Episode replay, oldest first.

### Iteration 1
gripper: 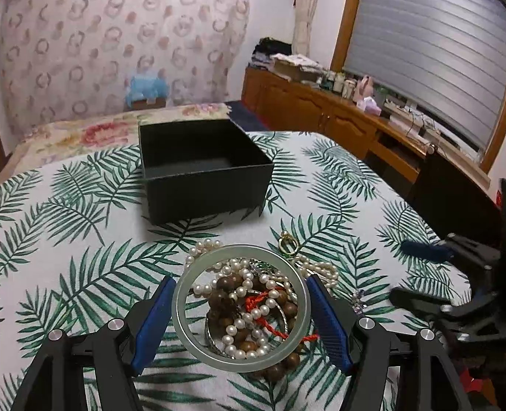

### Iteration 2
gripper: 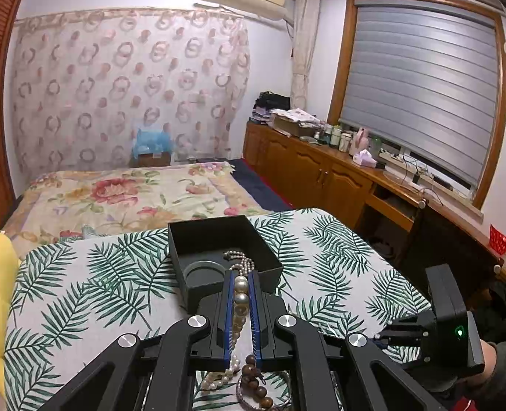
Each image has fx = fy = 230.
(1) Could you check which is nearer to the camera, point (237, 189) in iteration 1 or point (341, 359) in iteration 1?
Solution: Of point (237, 189) in iteration 1 and point (341, 359) in iteration 1, the shallower in depth is point (341, 359) in iteration 1.

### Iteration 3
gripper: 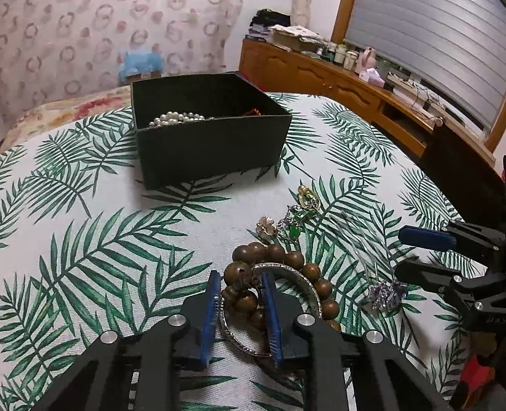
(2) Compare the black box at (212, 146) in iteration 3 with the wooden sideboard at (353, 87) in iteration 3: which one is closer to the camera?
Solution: Between the black box at (212, 146) in iteration 3 and the wooden sideboard at (353, 87) in iteration 3, the one more in the foreground is the black box.

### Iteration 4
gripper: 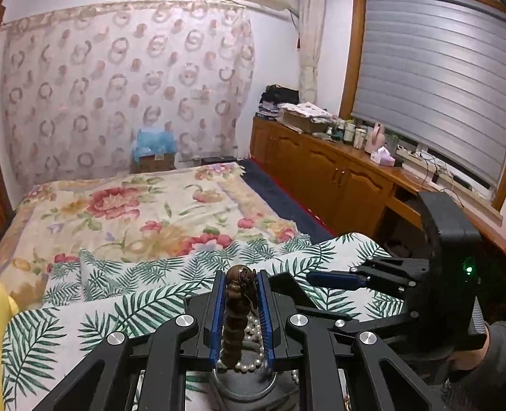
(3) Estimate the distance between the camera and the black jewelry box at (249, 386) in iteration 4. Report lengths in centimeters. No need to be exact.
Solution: The camera is separated from the black jewelry box at (249, 386) in iteration 4 by 17 cm.
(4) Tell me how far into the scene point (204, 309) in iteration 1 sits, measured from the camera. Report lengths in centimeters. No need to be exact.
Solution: The camera is separated from point (204, 309) in iteration 1 by 16 cm.
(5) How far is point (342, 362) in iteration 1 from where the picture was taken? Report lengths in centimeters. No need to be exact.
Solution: Point (342, 362) in iteration 1 is at a depth of 6 cm.
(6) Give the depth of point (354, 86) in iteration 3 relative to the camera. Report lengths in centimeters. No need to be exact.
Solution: Point (354, 86) in iteration 3 appears at a camera distance of 115 cm.
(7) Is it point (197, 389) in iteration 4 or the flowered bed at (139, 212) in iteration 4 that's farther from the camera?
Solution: Of point (197, 389) in iteration 4 and the flowered bed at (139, 212) in iteration 4, the more distant from the viewpoint is the flowered bed at (139, 212) in iteration 4.
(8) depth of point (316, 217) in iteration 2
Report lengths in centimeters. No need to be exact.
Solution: In camera coordinates, point (316, 217) in iteration 2 has a depth of 53 cm.
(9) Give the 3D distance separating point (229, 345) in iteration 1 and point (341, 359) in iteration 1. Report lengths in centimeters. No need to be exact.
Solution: The segment joining point (229, 345) in iteration 1 and point (341, 359) in iteration 1 has a length of 9 cm.
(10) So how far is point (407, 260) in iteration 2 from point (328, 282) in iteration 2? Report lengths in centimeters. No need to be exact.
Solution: The direct distance between point (407, 260) in iteration 2 and point (328, 282) in iteration 2 works out to 70 cm.
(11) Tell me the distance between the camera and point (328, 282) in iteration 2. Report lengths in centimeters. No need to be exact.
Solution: The camera is separated from point (328, 282) in iteration 2 by 35 cm.
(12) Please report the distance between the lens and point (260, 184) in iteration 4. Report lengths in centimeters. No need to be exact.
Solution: The z-distance from the camera to point (260, 184) in iteration 4 is 128 cm.
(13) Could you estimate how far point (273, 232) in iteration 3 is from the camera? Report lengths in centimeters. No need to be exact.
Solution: The range from the camera to point (273, 232) in iteration 3 is 16 cm.
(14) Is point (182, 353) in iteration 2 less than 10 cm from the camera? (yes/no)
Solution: Yes
